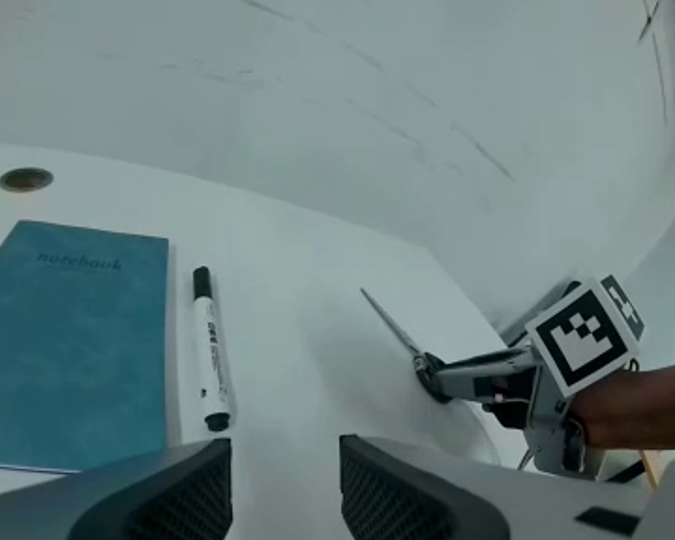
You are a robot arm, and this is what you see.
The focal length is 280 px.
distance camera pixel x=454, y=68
25.7 inches
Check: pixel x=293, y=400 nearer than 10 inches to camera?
yes
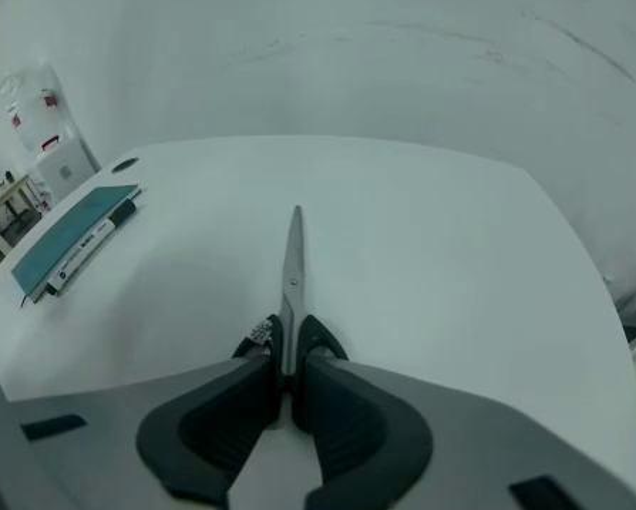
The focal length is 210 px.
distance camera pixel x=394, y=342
4.8 inches
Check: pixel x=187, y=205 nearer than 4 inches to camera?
no
